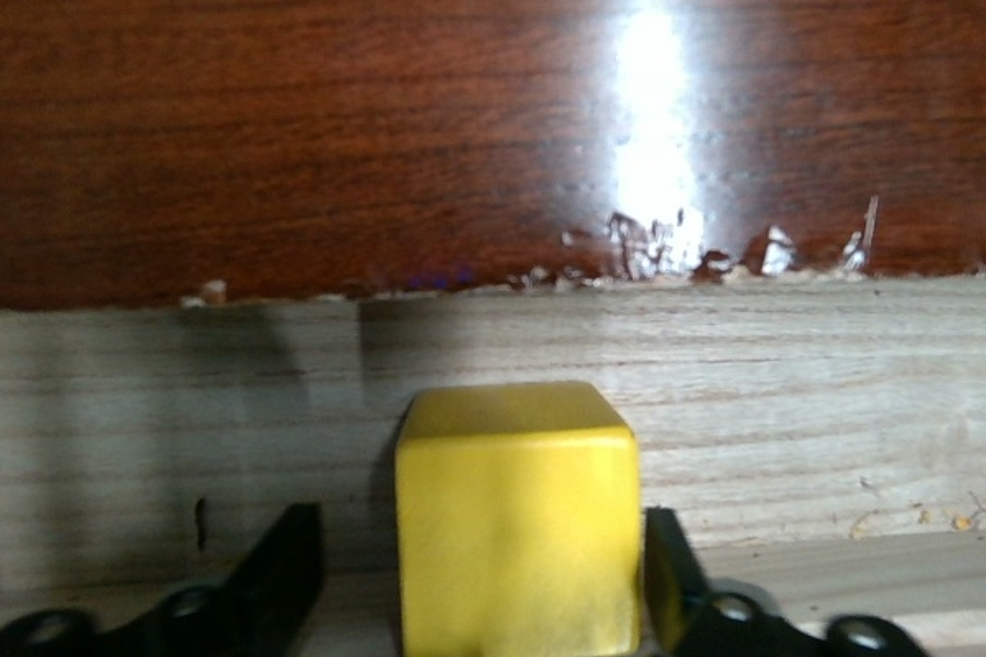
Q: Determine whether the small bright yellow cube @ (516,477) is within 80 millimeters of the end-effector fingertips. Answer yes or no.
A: yes
